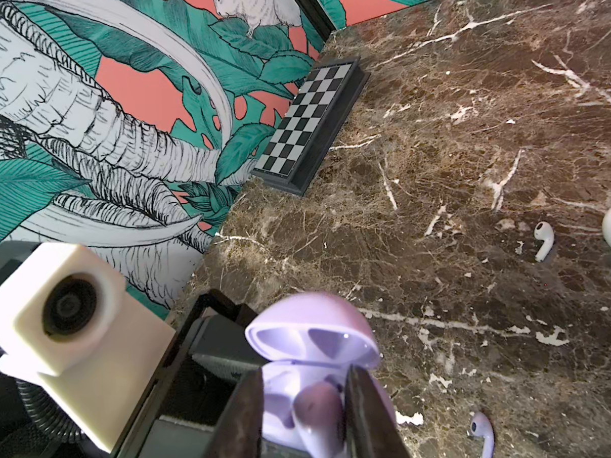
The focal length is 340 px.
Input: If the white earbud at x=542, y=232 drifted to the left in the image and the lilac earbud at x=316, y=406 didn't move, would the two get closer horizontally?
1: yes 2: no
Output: 1
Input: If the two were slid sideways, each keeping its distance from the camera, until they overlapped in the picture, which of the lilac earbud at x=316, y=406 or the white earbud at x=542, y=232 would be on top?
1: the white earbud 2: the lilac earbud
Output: 2
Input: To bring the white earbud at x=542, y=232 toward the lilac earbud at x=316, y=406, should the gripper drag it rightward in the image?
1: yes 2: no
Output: 2
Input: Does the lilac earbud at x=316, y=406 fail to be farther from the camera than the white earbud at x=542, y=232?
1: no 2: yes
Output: 2
